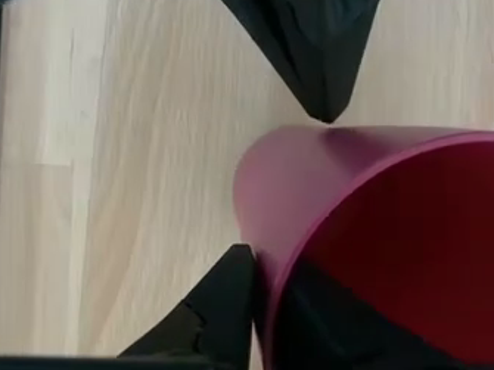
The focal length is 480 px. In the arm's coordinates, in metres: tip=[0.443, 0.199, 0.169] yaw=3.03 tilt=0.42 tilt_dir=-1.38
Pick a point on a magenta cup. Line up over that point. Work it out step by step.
Magenta cup: at (471, 227)
Where the gripper would land: (272, 227)
Error right in the picture ≈ 0.058 m
Error up in the picture ≈ 0.006 m
Picture right, in the arm's axes = (cos(yaw), sin(yaw)) = (cos(3.03), sin(3.03)) = (-0.994, 0.111)
Picture up, in the arm's axes = (-sin(yaw), cos(yaw)) = (-0.111, -0.994)
Move = error right · picture right + error up · picture up = 0.058 · (-0.994, 0.111) + 0.006 · (-0.111, -0.994) = (-0.058, 0.000) m
Target = tip + move = (0.443, 0.199) + (-0.058, 0.000) = (0.385, 0.199) m
Distance to move = √((-0.058)² + 0.000²) = 0.058 m
Lined up before moving (within 0.02 m)? 0.058 ≥ 0.02, so no
